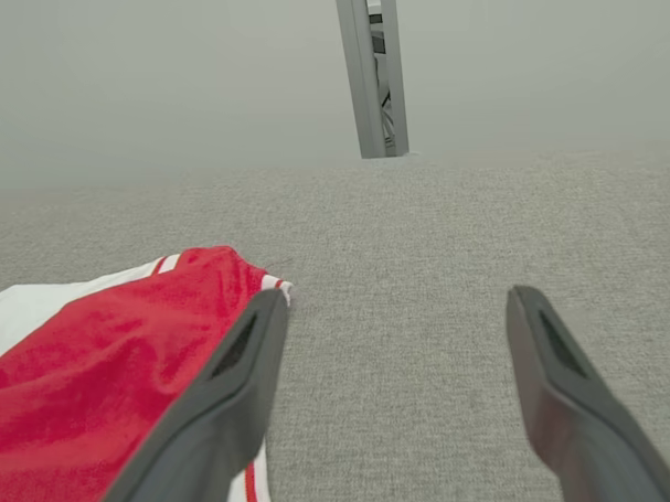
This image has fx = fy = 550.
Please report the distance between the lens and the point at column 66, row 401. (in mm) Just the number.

206

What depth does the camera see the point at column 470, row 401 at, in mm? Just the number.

199

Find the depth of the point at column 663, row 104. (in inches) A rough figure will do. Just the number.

25

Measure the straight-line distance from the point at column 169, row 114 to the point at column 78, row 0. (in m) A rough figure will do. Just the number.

0.17

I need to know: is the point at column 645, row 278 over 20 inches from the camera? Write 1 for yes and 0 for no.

0

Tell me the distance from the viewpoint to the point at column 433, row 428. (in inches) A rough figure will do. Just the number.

8

